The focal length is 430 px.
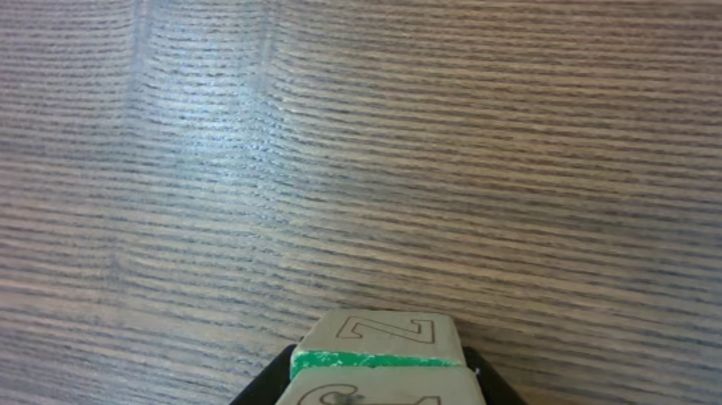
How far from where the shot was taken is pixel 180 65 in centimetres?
11.9

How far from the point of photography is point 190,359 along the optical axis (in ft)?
0.386

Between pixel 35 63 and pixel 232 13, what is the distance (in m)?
0.063

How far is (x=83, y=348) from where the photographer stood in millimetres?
125

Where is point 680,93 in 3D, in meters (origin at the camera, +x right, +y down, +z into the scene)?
(0.071, -0.024, 0.092)

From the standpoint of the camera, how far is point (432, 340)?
8.3 centimetres

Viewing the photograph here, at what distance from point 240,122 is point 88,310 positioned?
0.069m

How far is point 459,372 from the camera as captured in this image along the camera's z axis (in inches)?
2.80

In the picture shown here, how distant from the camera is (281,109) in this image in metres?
0.113

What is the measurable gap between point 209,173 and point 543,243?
0.284 feet

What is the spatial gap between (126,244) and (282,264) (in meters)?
0.046

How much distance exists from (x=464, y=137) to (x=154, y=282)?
91mm

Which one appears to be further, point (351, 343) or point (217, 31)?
point (217, 31)

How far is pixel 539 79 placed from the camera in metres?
0.099

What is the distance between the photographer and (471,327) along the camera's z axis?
0.101 m

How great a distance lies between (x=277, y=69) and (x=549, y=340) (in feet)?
0.310

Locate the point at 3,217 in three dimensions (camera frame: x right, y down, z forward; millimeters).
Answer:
(-106, 4, 132)

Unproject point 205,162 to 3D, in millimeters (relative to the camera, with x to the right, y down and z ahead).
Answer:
(-41, -11, 117)

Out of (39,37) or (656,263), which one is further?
(39,37)

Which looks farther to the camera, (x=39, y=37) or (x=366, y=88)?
(x=39, y=37)

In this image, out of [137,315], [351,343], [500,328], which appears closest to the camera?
[351,343]

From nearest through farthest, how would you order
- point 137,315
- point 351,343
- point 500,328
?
point 351,343, point 500,328, point 137,315

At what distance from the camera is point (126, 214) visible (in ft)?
0.402
